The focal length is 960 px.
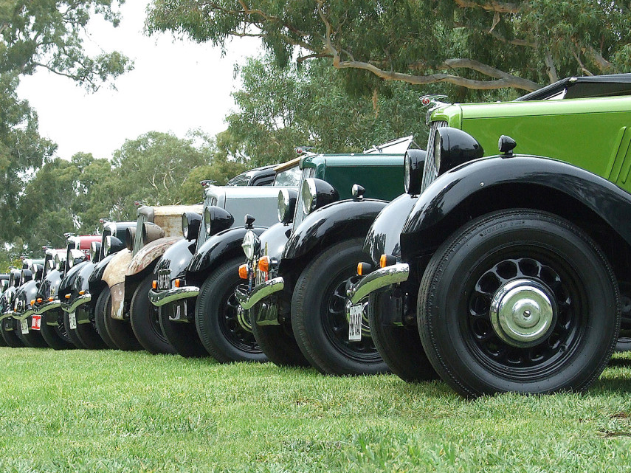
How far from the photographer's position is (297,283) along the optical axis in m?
6.43

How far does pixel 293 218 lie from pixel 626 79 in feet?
9.88

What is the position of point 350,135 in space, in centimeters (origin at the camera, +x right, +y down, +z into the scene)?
(96, -279, 2659)

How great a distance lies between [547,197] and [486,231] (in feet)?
1.51

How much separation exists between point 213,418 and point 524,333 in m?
1.47

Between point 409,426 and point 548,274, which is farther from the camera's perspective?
point 548,274

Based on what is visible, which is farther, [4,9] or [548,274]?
[4,9]

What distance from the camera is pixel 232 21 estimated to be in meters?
19.2

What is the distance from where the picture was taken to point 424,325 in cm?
450

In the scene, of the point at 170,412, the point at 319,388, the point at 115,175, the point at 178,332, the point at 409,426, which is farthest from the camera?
the point at 115,175

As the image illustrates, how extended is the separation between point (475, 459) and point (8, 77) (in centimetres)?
3567

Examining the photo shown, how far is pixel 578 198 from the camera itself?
14.9ft

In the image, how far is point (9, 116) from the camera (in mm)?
36173

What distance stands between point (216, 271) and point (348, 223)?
8.46 feet

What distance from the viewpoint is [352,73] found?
1941 cm

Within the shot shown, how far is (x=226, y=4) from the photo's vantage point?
757 inches

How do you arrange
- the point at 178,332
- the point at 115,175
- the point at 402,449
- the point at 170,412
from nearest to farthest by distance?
the point at 402,449 < the point at 170,412 < the point at 178,332 < the point at 115,175

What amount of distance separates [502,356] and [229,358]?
4284 millimetres

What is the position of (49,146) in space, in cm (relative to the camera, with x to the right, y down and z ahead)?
(-1056, -358, 3814)

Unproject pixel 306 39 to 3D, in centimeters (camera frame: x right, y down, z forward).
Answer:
(-18, -388, 1903)

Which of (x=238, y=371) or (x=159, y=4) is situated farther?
(x=159, y=4)

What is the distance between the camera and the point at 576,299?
4573 mm

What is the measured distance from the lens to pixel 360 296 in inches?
195
